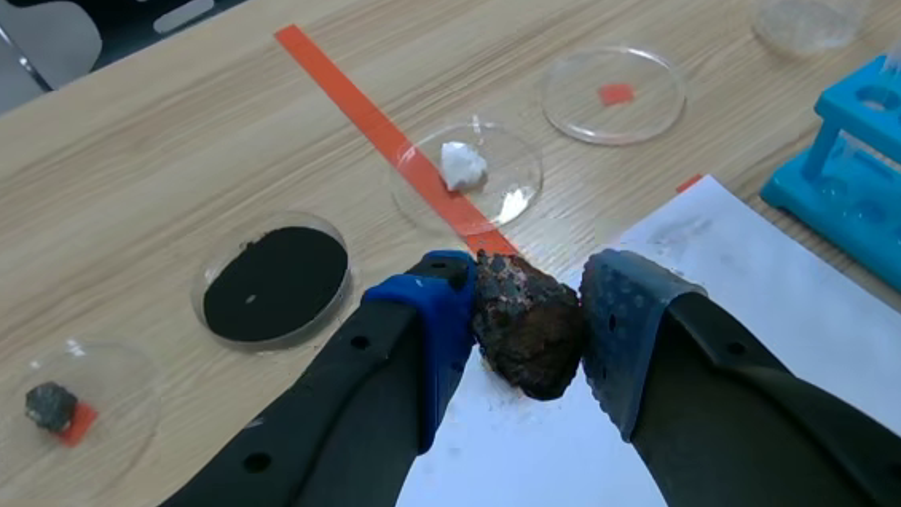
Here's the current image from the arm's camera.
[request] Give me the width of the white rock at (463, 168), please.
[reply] 2.6cm.
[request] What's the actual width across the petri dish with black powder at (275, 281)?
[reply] 9.0cm.
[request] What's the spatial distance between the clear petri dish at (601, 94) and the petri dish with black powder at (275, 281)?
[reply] 23.8cm.
